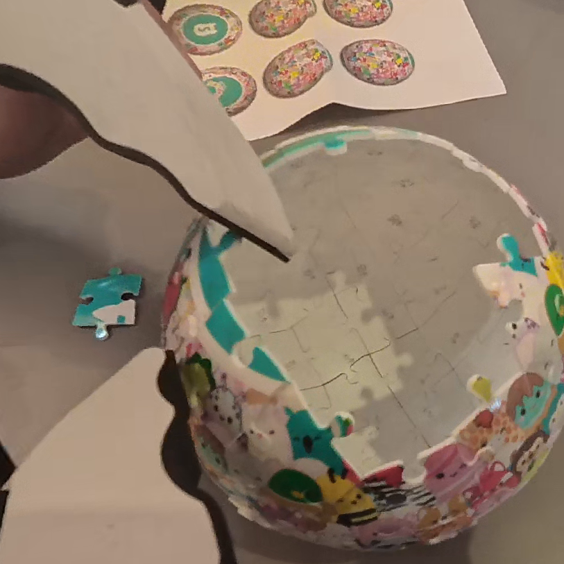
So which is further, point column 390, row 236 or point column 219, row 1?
Point column 219, row 1

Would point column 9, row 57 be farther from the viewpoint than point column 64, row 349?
Nope

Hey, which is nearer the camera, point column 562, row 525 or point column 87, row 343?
Point column 562, row 525

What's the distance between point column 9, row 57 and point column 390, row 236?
~8.1 centimetres

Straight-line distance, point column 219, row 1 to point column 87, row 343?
~25.5 centimetres

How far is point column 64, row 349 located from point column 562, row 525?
~23.7 centimetres

